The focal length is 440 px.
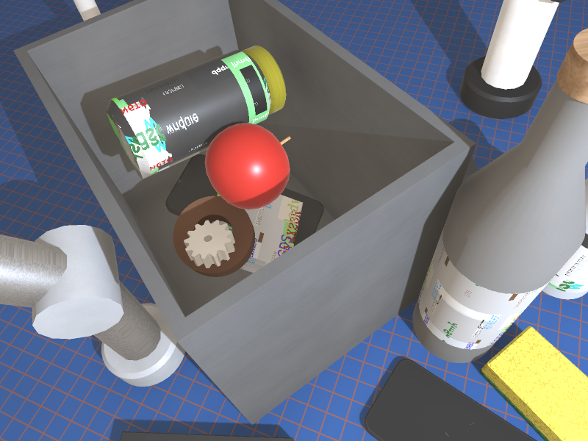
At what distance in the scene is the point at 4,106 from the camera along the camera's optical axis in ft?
2.193

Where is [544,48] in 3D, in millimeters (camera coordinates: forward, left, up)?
(641, -364, 250)

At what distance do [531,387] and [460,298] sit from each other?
0.407 feet

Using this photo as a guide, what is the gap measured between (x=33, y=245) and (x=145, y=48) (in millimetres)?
223

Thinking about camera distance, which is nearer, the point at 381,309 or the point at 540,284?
the point at 540,284

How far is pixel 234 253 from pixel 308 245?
128 mm

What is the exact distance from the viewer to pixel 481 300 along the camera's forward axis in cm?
29.8

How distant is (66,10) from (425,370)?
856 mm

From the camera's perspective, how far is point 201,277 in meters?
0.473

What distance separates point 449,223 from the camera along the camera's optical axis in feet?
0.946

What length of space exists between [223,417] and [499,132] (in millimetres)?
462

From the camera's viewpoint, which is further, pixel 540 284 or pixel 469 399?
pixel 469 399

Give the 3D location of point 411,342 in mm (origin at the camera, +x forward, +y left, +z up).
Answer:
(418, -112, -116)

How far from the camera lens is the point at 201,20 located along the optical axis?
1.398 feet

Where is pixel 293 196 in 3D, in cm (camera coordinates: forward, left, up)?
(45.1, 0.0, 2.4)

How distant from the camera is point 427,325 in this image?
383mm

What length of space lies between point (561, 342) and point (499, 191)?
0.248 meters

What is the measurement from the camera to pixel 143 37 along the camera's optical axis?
0.404 m

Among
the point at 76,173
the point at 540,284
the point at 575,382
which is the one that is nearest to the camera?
the point at 540,284

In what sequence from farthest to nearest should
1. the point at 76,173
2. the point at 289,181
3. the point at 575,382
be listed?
1. the point at 76,173
2. the point at 289,181
3. the point at 575,382

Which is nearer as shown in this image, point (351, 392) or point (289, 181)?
point (351, 392)

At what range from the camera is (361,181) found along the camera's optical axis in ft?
1.292

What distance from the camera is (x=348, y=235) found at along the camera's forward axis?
0.242m
